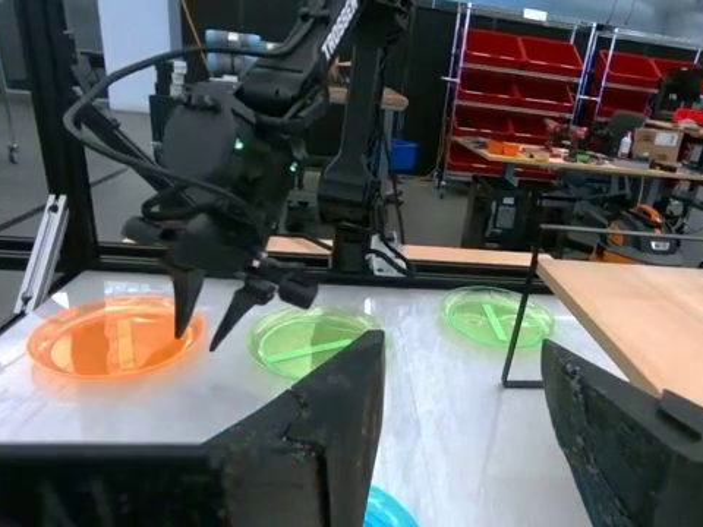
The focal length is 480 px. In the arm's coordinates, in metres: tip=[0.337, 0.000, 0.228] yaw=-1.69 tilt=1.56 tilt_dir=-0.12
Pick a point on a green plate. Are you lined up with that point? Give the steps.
Green plate: at (299, 337)
Spot straight below the gripper: below the picture
Error right in the picture ~ -0.113 m
Error up in the picture ~ 0.363 m
Picture right, in the arm's axes = (cos(yaw), sin(yaw)) = (cos(-1.69), sin(-1.69)) = (-0.119, -0.993)
Picture up, in the arm's axes = (-sin(yaw), cos(yaw)) = (0.993, -0.119)
Move = error right * picture right + error up * picture up = -0.113 * (-0.119, -0.993) + 0.363 * (0.993, -0.119) = (0.374, 0.069) m
New position = tip + move = (0.337, 0.000) + (0.374, 0.069) = (0.711, 0.069) m
Length of the move = sqrt(0.374**2 + 0.069**2) = 0.380 m
Lined up (within 0.02 m)? 0.380 >= 0.02, so no
